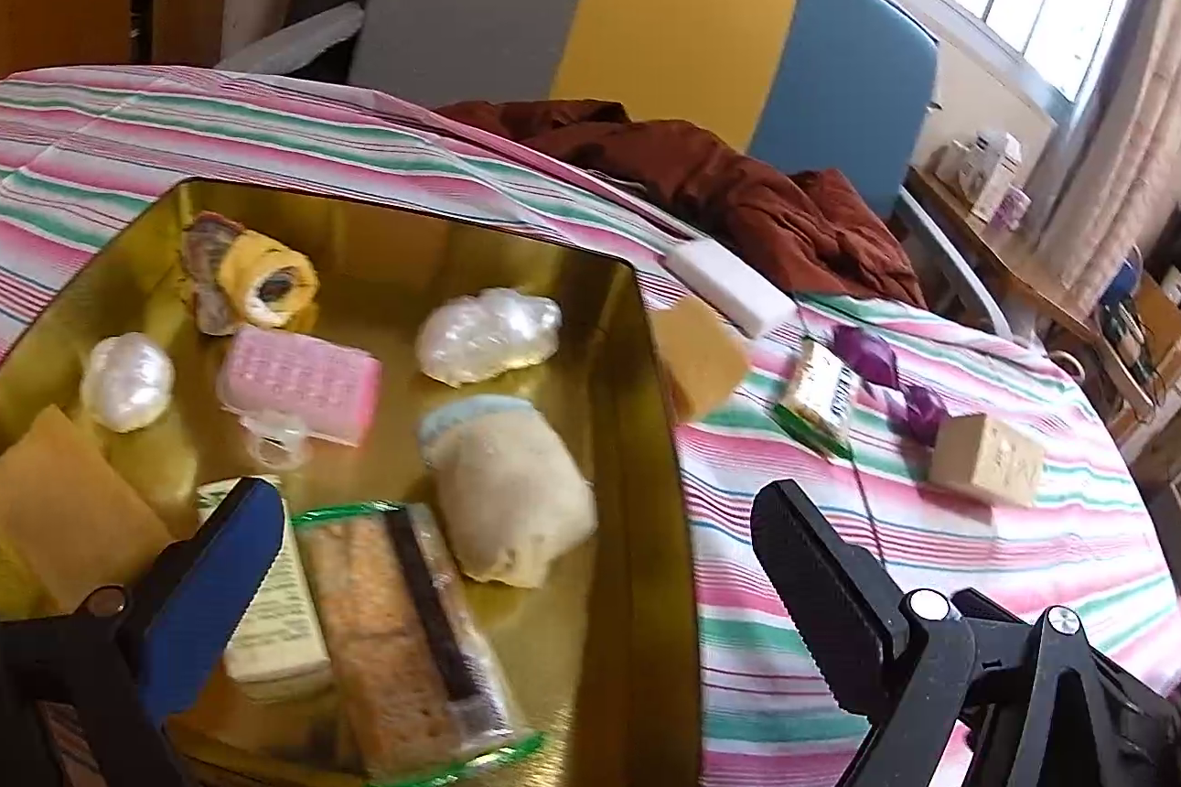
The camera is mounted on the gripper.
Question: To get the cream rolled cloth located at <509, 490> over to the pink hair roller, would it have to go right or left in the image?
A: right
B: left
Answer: B

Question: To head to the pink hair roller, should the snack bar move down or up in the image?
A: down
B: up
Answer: B

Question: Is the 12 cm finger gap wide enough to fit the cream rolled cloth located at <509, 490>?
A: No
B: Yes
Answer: B

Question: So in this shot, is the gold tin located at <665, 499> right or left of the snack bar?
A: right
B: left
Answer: A

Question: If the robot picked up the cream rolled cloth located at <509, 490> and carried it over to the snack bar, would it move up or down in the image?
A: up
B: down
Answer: B

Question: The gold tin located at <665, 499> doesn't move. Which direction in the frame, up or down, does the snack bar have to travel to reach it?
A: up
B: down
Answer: A

